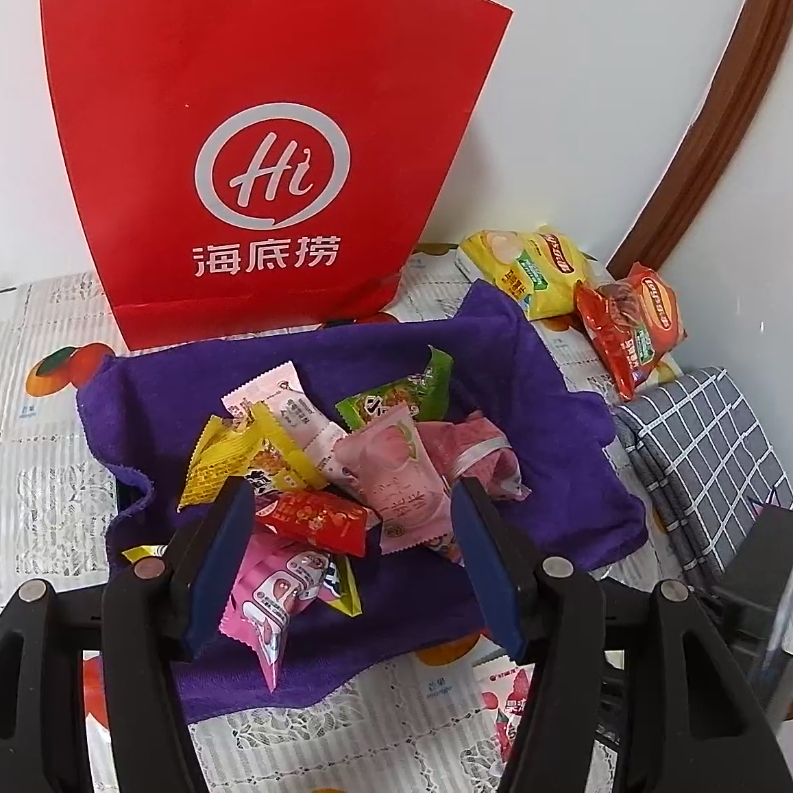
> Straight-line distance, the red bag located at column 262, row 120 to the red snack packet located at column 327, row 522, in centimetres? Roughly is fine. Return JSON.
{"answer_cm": 20}
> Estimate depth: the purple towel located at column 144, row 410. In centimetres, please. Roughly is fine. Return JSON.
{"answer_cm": 25}
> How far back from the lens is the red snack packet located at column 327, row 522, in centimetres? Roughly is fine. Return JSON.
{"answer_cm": 19}
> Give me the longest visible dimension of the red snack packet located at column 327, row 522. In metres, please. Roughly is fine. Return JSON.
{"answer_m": 0.05}
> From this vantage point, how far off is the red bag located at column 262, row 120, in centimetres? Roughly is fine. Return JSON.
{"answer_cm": 17}
